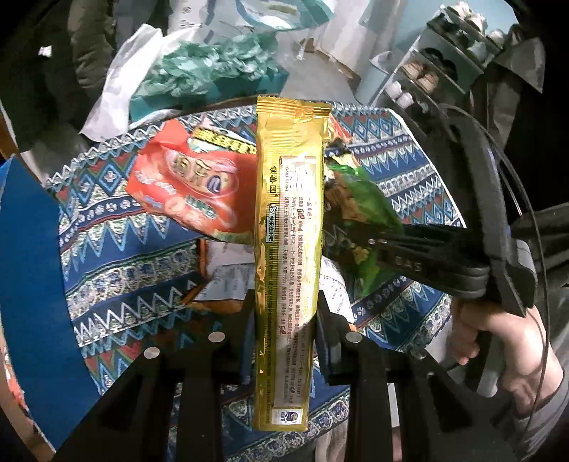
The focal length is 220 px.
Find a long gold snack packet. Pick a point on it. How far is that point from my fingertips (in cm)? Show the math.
Where the fingertips would meet: at (282, 296), depth ~ 13.1 cm
Long gold snack packet: at (288, 248), depth ~ 9.7 cm
Forward = object depth - fingertip depth = 9.7 - 13.1 = -3.4 cm
Right of the fingertips ~ 0.2 cm
Down from the fingertips ~ -3.1 cm
Straight-line distance = sqrt(forward**2 + right**2 + down**2) = sqrt((-3.4)**2 + 0.2**2 + (-3.1)**2) = 4.6 cm
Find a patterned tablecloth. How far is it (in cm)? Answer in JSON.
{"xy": [117, 269], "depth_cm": 16.0}
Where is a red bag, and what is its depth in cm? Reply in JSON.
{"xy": [185, 181], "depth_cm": 17.3}
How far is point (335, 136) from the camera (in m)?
0.27
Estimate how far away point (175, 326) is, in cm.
16.7
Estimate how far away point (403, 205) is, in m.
0.32
